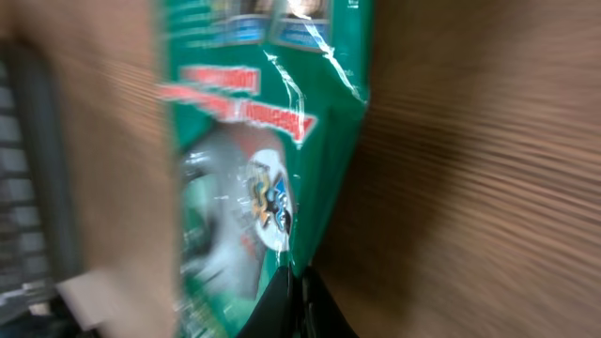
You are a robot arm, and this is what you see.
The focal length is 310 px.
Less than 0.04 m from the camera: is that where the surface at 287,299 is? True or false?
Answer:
False
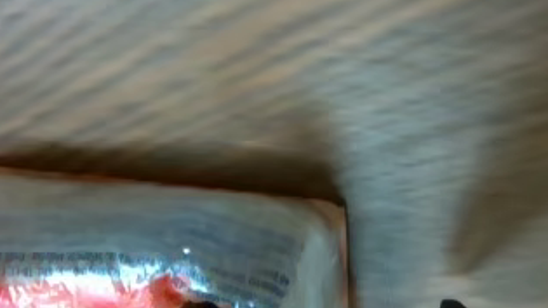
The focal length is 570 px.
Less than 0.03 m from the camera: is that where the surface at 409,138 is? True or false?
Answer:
False
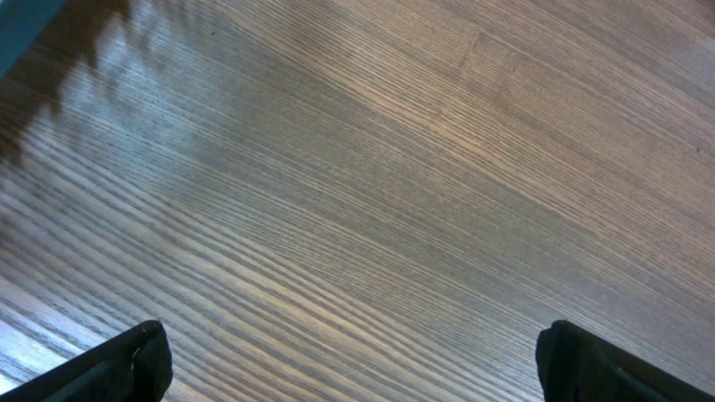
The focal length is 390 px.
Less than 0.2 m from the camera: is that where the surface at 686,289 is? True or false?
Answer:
False
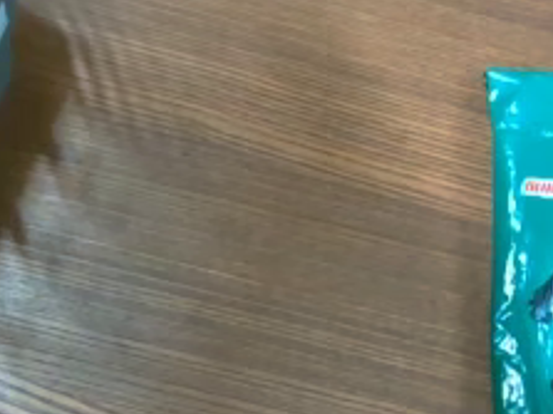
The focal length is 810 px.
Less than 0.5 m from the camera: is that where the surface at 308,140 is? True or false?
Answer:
True
